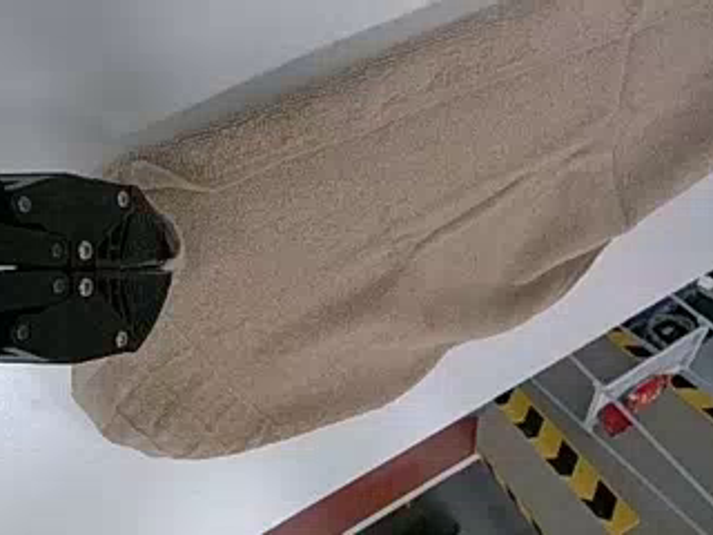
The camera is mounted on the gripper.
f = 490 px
Depth reading at the towel seen at (x=386, y=255)? Round it.
Answer:
Roughly 33cm.
Farther one, point (x=375, y=288) or point (x=264, y=61)?
Answer:
Point (x=375, y=288).
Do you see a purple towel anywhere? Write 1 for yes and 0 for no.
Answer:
0
What's the length of the vector from point (x=589, y=166) to point (x=99, y=460)? Round it.
Answer:
Roughly 41cm.
